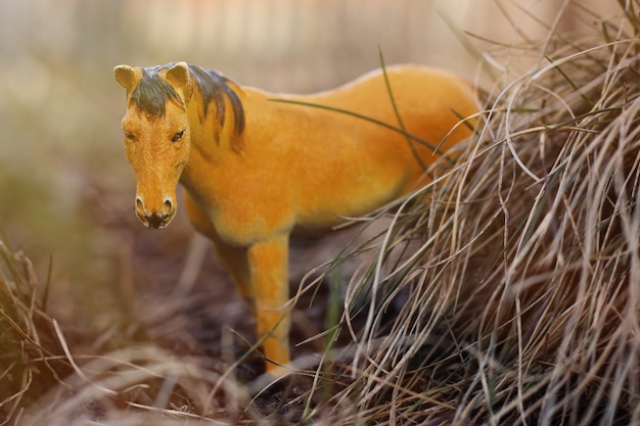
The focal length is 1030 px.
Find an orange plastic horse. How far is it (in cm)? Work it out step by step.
Pixel: (280, 163)
Edge pixels: (139, 185), (467, 133)
Size in pixels = sqrt((467 - 139)**2 + (185 - 133)**2) = 332 px
Actual size ~ 9.5 cm
Distance from the camera = focal length * actual size / size in pixels = 1030 * 9.5 / 332 = 29.5 cm
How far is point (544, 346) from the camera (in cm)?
25.6
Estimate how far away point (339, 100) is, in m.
0.312
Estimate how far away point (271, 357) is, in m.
0.299
